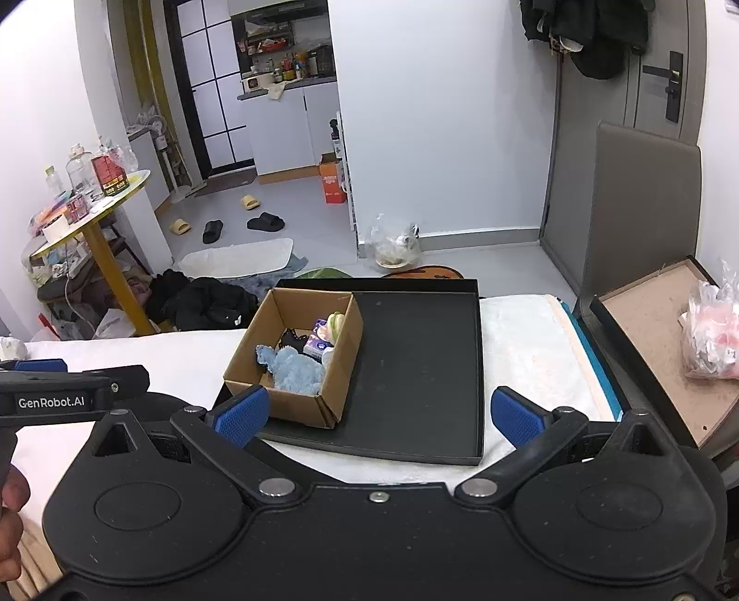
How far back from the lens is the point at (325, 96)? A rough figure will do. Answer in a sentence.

The camera is separated from the point at (325, 96) by 2.0m.

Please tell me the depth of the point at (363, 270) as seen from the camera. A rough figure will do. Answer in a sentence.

The range from the camera to the point at (363, 270) is 1.5m.

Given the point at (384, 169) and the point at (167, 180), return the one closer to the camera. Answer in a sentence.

In this photo, of the point at (384, 169) and the point at (167, 180), the one closer to the camera is the point at (384, 169).

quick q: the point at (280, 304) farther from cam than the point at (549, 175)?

No

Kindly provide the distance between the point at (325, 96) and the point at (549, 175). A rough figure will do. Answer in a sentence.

The vector from the point at (325, 96) to the point at (549, 175) has a length of 1.6m.

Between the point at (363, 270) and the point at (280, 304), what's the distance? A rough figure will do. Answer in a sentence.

In the real scene, the point at (363, 270) and the point at (280, 304) are separated by 1.0m, point to point.

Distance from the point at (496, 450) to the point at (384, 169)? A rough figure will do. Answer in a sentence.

The direct distance between the point at (384, 169) and the point at (496, 450) works out to 1.2m.

